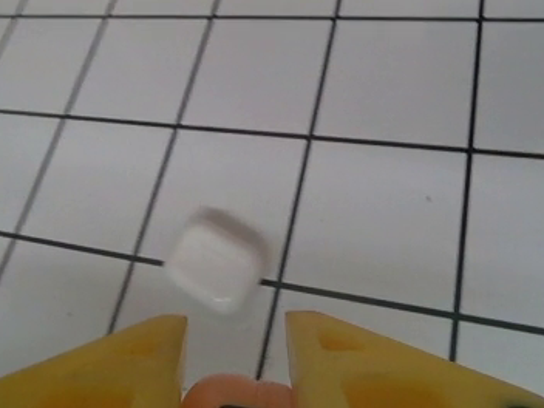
**will need to grip the small white case, how wide is it
[cm] No need to be exact. Digits only.**
6

**Estimate the distance between the camera and the white-tiled counter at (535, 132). [cm] No need to be exact. Digits only.**
36

